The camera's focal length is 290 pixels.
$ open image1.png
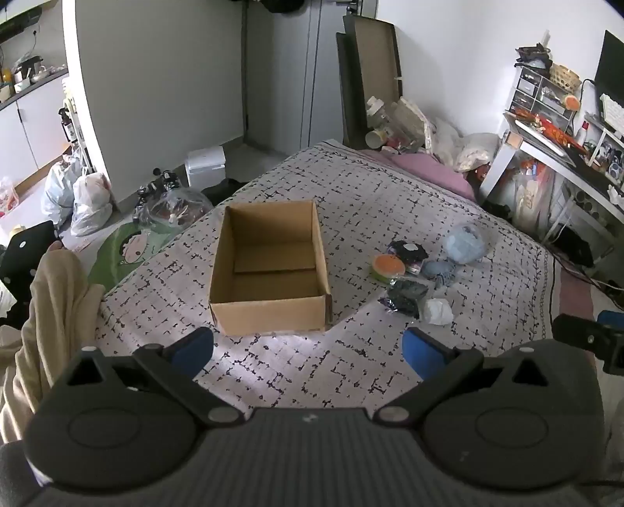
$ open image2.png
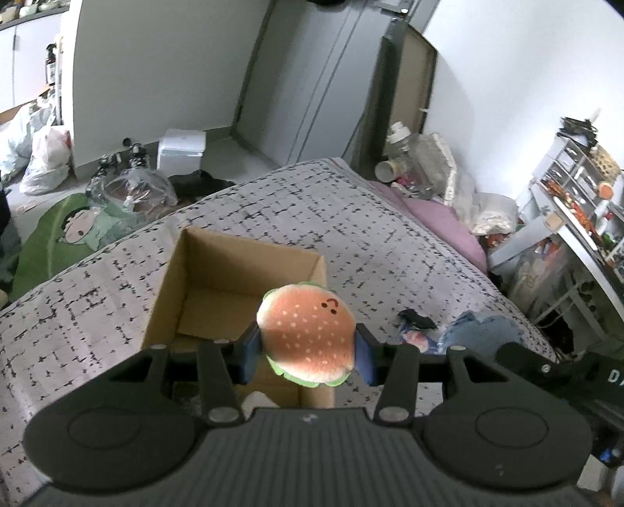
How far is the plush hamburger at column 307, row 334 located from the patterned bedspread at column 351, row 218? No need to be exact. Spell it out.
Four hundred twelve millimetres
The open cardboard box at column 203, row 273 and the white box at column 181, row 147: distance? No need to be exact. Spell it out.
Nine hundred sixty-six millimetres
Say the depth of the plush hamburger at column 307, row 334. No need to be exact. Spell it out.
One hundred twenty-three millimetres
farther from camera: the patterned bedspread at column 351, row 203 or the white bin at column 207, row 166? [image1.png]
The white bin
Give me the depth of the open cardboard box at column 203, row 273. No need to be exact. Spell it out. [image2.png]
Three hundred eleven millimetres
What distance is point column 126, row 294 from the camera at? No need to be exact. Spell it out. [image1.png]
Four hundred twenty millimetres
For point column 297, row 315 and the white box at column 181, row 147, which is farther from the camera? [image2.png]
The white box at column 181, row 147
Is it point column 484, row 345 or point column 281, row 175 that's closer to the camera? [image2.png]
Point column 484, row 345
